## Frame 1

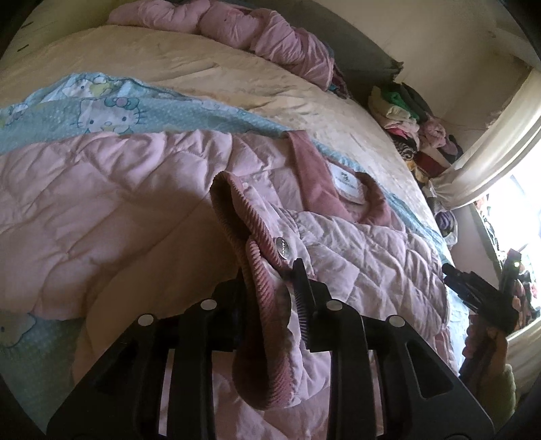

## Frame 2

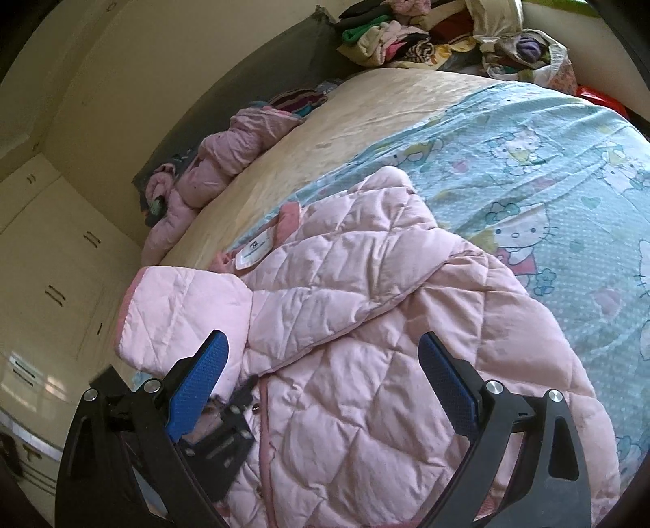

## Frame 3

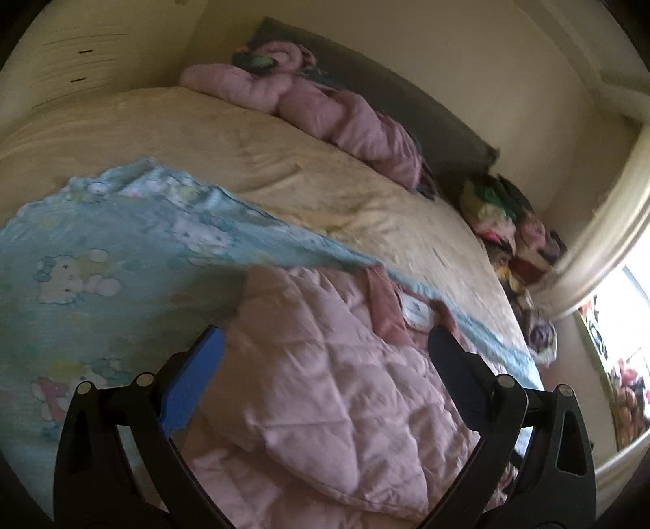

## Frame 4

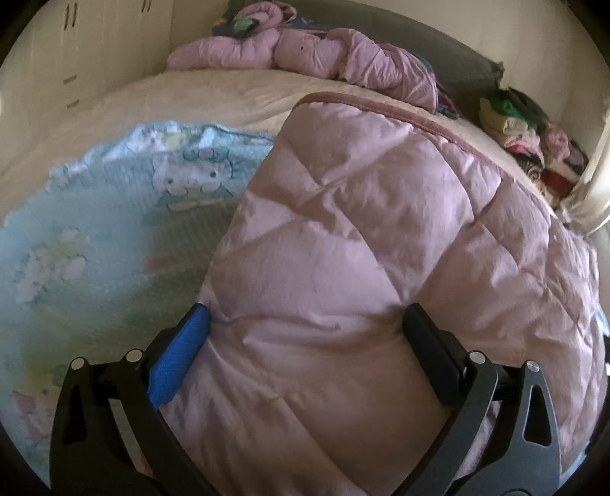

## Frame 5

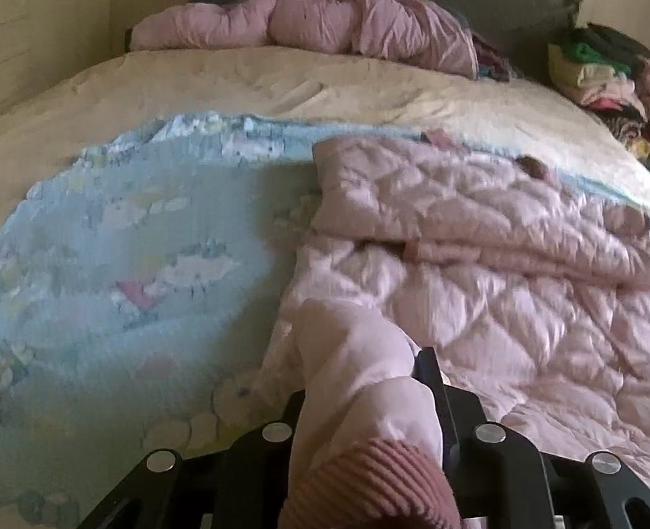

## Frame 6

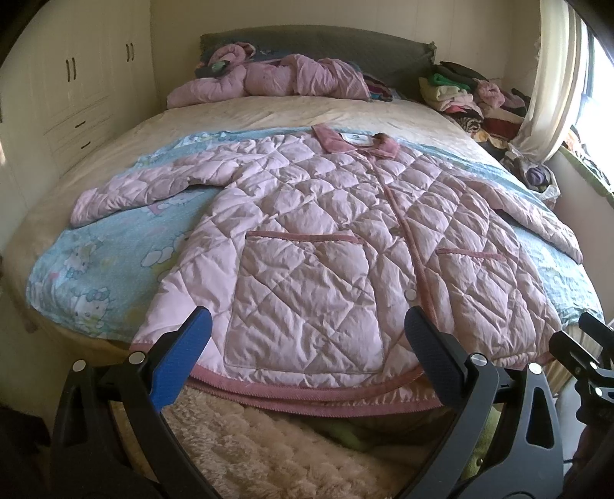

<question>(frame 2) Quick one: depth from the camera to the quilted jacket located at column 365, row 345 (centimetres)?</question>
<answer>around 20.8 centimetres</answer>
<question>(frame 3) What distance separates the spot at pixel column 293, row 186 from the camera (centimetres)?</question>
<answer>around 60.8 centimetres</answer>
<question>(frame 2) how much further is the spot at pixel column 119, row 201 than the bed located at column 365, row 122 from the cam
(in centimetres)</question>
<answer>around 132.5 centimetres</answer>
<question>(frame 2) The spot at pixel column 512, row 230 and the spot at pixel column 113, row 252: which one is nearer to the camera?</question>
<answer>the spot at pixel column 512, row 230</answer>
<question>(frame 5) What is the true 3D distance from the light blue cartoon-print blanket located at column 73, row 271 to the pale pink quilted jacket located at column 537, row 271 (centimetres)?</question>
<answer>around 46.6 centimetres</answer>
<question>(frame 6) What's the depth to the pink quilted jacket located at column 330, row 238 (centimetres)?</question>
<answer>around 28.7 centimetres</answer>
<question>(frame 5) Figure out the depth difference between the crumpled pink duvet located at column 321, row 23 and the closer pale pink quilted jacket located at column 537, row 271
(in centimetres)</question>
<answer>around 86.7 centimetres</answer>
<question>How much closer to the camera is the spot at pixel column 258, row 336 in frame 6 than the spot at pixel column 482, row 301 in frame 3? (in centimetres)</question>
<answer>52.3 centimetres</answer>
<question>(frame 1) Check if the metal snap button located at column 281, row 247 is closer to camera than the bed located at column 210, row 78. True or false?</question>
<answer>true</answer>
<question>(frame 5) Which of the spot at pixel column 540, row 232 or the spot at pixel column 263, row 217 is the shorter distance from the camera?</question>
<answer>the spot at pixel column 540, row 232</answer>
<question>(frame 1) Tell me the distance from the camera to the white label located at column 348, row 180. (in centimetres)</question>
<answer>around 33.6 centimetres</answer>
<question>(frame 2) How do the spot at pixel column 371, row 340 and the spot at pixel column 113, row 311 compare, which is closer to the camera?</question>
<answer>the spot at pixel column 371, row 340</answer>
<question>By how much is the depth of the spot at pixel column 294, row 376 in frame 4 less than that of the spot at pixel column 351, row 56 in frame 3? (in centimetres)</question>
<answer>130.5 centimetres</answer>
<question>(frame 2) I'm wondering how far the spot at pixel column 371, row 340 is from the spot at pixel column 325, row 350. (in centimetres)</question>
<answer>around 4.8 centimetres</answer>
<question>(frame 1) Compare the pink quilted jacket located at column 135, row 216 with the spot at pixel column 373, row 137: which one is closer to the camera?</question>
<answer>the pink quilted jacket located at column 135, row 216</answer>
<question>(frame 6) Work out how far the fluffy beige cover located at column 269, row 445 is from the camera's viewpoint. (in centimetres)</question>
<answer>around 13.3 centimetres</answer>
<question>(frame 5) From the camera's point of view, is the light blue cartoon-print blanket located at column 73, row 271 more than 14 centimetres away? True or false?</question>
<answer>true</answer>
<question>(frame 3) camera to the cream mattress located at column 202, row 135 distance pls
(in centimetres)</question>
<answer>around 61.1 centimetres</answer>
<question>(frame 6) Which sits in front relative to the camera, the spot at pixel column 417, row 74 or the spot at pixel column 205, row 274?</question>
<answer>the spot at pixel column 205, row 274</answer>
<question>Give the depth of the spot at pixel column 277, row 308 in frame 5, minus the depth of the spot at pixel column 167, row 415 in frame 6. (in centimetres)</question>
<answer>18.2 centimetres</answer>
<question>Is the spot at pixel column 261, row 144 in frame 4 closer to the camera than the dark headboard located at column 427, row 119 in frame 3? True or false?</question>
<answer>true</answer>
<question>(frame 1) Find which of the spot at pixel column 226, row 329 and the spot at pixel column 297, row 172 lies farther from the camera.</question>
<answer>the spot at pixel column 297, row 172</answer>
